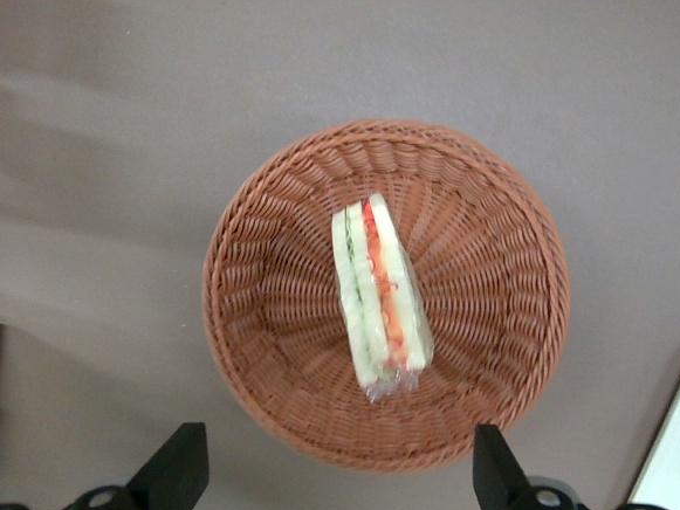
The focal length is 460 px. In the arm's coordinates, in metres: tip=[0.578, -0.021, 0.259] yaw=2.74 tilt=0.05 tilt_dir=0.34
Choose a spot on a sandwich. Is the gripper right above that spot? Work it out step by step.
Sandwich: pixel (380, 297)
Where the gripper would land: (366, 322)
Offset right in the image: about 0.009 m
Offset up in the image: about 0.014 m
Image right, in the arm's axes = (cos(yaw), sin(yaw)) = (cos(2.74), sin(2.74)) = (-0.920, 0.391)
Image up, in the arm's axes = (-sin(yaw), cos(yaw)) = (-0.391, -0.920)
Move = offset right * image right + offset up * image up = 0.009 * (-0.920, 0.391) + 0.014 * (-0.391, -0.920) = (-0.014, -0.009) m
New position = tip + move = (0.578, -0.021) + (-0.014, -0.009) = (0.564, -0.030) m
Distance to move = sqrt((-0.014)^2 + (-0.009)^2) = 0.017 m
Lined up (within 0.02 m)? 0.017 < 0.02, so yes
